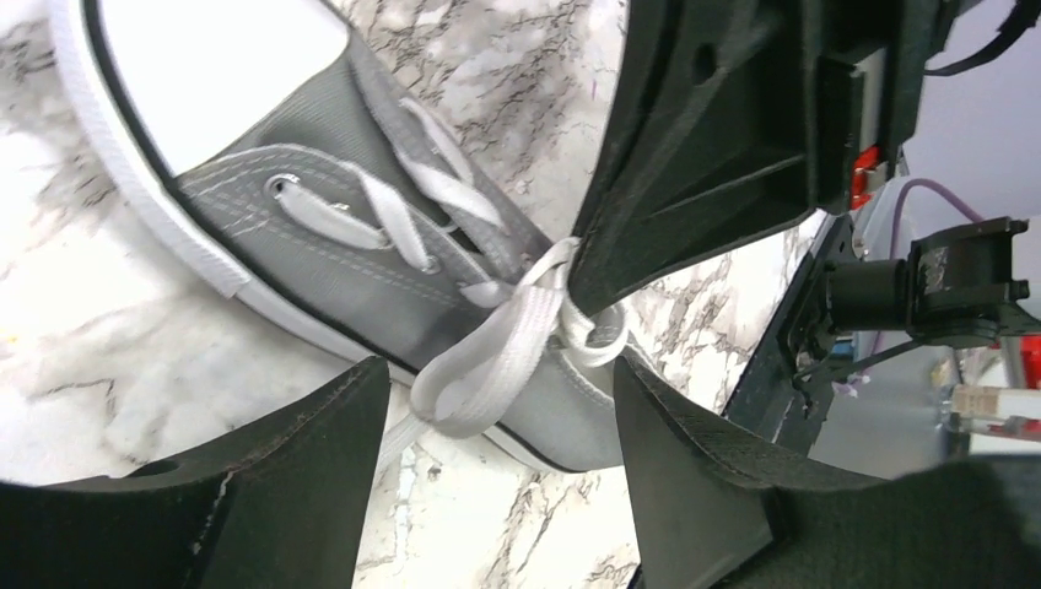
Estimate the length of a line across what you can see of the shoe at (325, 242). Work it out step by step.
True span ≈ 8.3 cm
Endpoints: (256, 309), (446, 125)
Span in the image = √((446 − 256)² + (309 − 125)²) = 264 px
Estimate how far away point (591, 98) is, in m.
0.29
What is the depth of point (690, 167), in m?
0.15
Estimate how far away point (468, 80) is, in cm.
23.9
